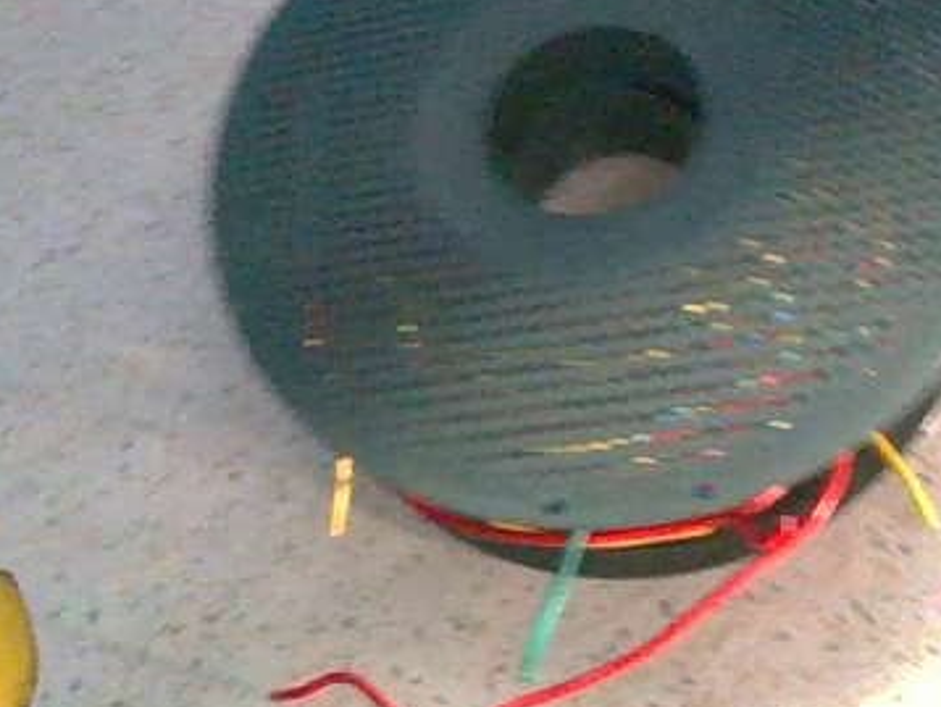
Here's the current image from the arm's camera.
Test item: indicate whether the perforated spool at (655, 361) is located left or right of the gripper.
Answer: For the perforated spool at (655, 361), it's right.
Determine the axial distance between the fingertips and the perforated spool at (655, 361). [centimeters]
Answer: Still 11.6 cm.
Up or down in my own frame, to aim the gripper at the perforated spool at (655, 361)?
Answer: It's down in the gripper's frame.
